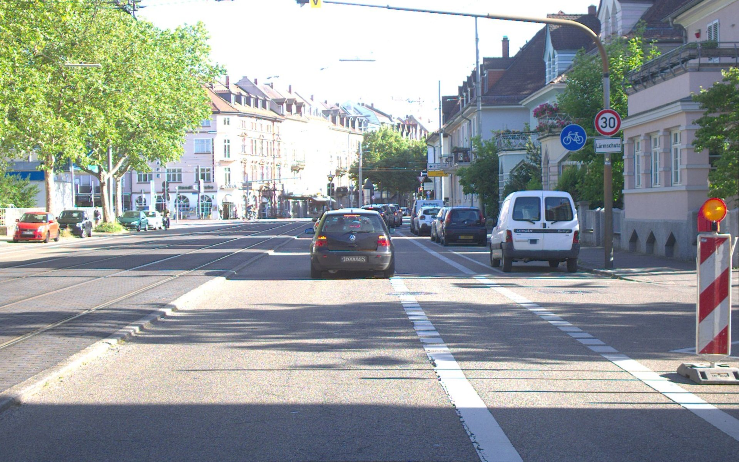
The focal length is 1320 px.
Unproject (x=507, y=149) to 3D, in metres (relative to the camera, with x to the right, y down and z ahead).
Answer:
(7.98, -4.32, 74.65)

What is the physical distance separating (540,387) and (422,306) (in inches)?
318

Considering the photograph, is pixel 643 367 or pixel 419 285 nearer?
pixel 643 367

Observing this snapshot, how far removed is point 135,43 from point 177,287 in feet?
153

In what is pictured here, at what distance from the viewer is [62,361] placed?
12012mm

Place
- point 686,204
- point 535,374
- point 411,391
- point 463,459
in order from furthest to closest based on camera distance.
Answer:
point 686,204
point 535,374
point 411,391
point 463,459

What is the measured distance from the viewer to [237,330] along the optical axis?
15831 millimetres

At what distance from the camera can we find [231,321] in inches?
665

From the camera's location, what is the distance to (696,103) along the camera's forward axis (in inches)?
1216

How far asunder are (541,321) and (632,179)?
2776 centimetres

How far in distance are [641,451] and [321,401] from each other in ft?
9.02

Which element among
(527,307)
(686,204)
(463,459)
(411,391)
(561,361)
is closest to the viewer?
(463,459)

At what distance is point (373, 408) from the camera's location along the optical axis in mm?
9936

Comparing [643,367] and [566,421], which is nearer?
[566,421]

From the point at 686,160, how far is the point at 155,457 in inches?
1066

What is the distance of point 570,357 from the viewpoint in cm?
1312

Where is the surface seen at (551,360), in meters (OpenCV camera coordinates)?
(1.79, 1.30, 12.81)

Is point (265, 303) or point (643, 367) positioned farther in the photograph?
point (265, 303)

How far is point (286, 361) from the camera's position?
12672 mm

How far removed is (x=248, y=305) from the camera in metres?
19.7

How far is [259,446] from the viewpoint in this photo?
8362 mm

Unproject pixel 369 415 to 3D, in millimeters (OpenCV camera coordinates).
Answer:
(16, 1363, 9557)

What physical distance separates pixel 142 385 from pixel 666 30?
40028 millimetres
